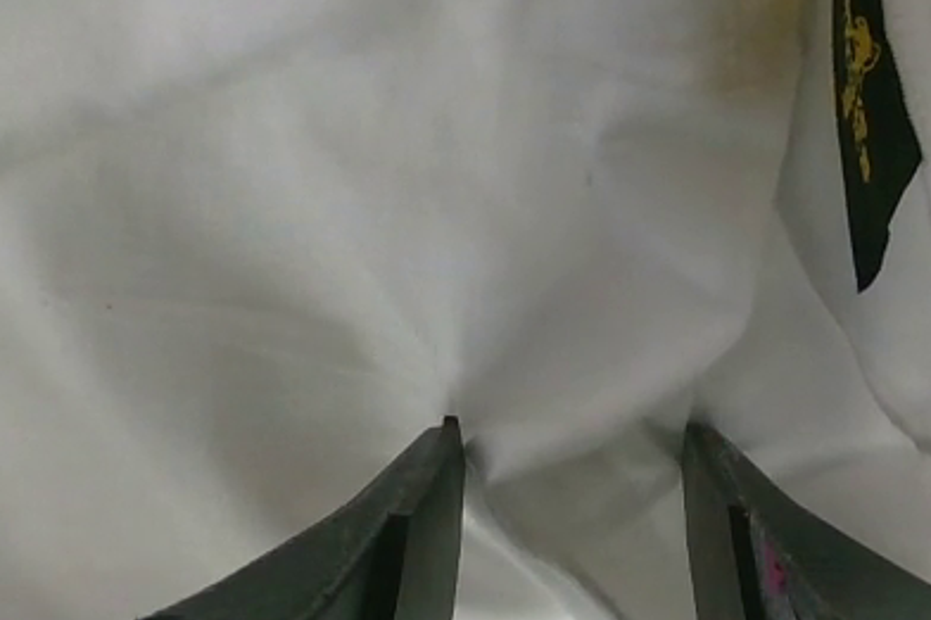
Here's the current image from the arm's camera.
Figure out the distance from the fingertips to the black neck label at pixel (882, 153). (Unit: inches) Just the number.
2.7
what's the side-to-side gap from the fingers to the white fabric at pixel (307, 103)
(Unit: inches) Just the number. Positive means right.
-1.4
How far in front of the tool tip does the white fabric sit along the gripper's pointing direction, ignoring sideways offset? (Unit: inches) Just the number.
1.0
